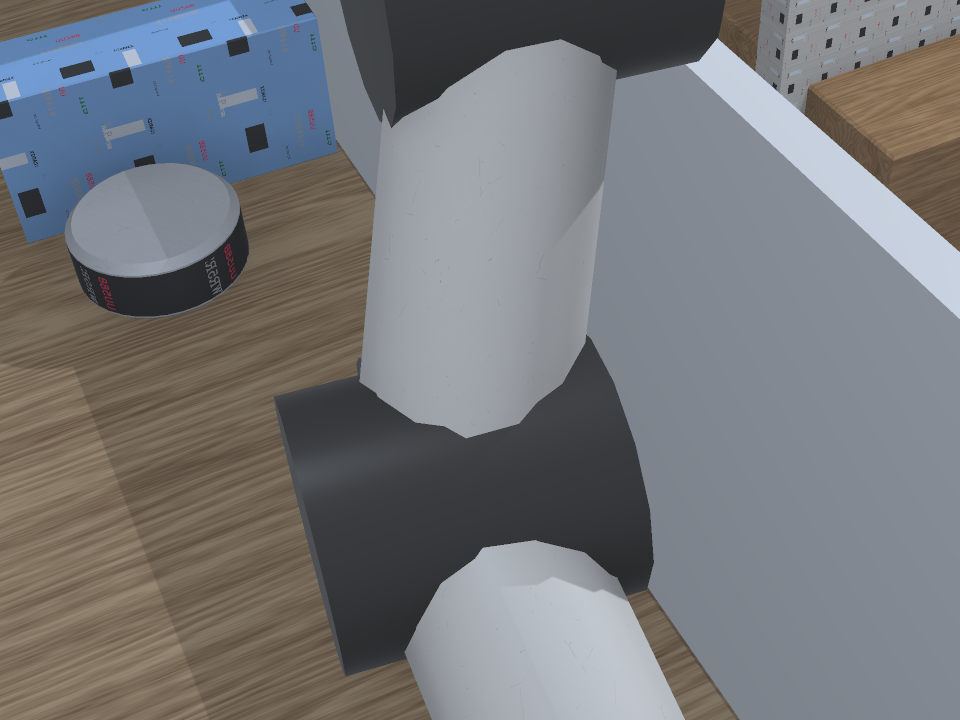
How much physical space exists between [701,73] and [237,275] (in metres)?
0.266

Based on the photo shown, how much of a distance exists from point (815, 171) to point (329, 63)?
62.0 cm

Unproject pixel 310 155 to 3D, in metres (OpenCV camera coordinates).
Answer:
(-0.091, -0.110, 0.768)

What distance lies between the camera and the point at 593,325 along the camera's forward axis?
73.3 cm

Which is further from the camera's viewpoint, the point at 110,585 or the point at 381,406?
the point at 110,585

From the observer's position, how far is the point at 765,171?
1.697 feet

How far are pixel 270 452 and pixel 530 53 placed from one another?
38.7 cm

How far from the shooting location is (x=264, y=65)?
2.366ft

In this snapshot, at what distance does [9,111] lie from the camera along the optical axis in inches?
26.83

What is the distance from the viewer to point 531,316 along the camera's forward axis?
0.272 metres

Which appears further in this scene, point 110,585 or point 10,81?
point 10,81

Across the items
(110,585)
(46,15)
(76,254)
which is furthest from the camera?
(46,15)

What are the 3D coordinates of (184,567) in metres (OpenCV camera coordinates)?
(-0.120, 0.085, 0.581)

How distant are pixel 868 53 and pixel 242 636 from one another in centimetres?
151.1

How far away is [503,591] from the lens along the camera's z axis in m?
0.269

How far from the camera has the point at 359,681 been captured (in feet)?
1.765

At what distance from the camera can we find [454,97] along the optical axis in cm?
26.4

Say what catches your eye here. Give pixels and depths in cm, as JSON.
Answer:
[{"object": "can", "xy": [157, 240], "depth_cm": 67.5}]
